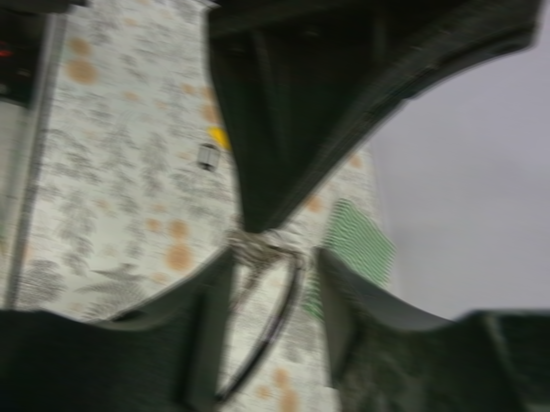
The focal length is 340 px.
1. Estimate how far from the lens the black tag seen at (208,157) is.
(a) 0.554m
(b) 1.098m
(a)
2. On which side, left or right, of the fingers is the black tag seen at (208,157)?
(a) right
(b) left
(b)
